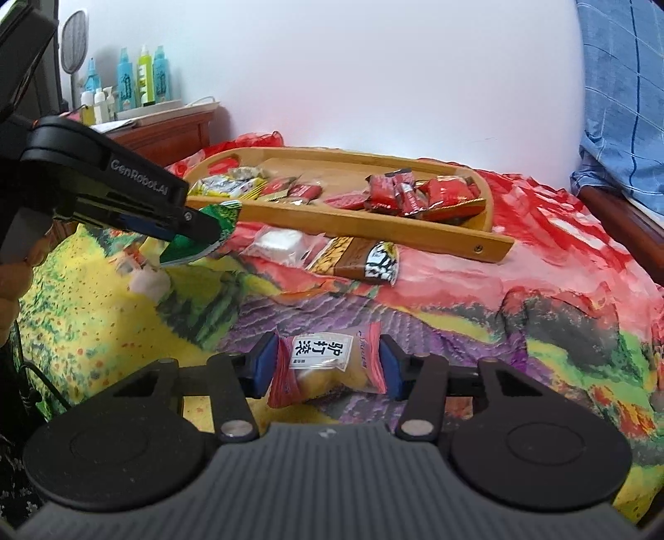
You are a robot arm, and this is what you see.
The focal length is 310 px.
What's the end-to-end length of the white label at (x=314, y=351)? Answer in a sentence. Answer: The longest side of the white label at (x=314, y=351) is approximately 26 mm.
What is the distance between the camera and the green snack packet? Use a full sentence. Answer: The camera's distance to the green snack packet comes out to 199 mm.
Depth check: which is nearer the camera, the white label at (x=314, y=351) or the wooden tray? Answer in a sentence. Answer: Of the white label at (x=314, y=351) and the wooden tray, the lower depth value goes to the white label.
